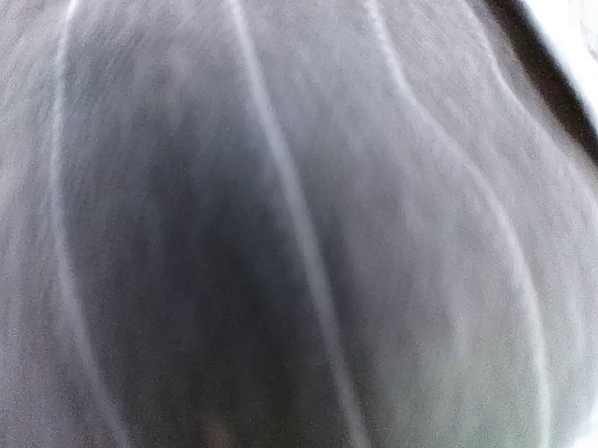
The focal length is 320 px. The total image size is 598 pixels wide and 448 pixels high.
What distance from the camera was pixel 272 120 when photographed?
0.11 metres

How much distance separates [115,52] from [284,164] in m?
0.08

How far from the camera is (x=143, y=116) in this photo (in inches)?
3.95

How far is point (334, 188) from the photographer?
0.11 m

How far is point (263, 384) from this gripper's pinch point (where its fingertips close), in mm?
16

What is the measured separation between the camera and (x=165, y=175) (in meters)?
0.10

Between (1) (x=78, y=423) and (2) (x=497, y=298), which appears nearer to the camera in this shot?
(1) (x=78, y=423)

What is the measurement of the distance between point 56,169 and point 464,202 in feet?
0.54

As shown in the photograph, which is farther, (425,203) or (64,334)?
(425,203)

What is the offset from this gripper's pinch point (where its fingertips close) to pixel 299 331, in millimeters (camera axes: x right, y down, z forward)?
(1, -17, 15)

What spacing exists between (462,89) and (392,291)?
104 millimetres

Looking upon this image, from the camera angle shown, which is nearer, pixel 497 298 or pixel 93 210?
pixel 93 210

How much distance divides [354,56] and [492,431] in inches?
7.94

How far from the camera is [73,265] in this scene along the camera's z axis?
3.62 inches

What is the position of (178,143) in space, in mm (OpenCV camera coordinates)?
(-38, -28, 103)

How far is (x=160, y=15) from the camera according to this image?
0.10 meters

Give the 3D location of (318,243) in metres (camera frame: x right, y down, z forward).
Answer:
(0.009, 0.006, 0.111)

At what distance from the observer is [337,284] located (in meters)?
0.11

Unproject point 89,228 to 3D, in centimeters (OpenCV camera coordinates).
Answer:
(-6.8, 0.1, 9.4)

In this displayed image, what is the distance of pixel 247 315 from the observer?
0.10 meters

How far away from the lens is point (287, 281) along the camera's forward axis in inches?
4.23

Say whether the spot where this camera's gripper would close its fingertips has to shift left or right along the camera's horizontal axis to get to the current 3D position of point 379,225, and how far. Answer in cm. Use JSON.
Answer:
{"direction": "right", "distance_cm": 3.1}

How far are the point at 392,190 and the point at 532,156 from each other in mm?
102

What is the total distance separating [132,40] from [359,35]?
9.5cm

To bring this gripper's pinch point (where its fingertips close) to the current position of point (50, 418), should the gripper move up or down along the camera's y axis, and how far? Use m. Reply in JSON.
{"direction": "down", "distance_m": 0.021}
